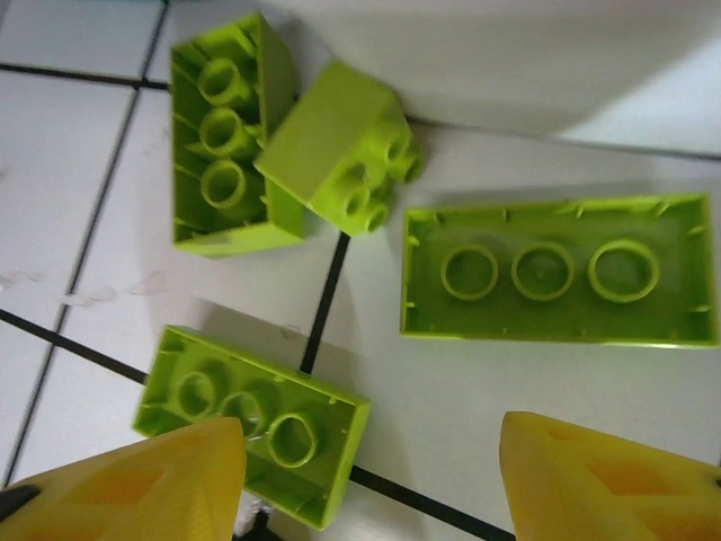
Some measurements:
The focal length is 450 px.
1. what depth is the loose green bricks at 558,271 at
Use inches.
3.9
2. Which of the point at 108,216 and the point at 194,362 is the camera farther from?
point at 108,216
3. What depth does the camera see the point at 302,478 at, in inches?
4.6
4. At what distance from the camera does the point at 284,125 appear, in inches?
4.1
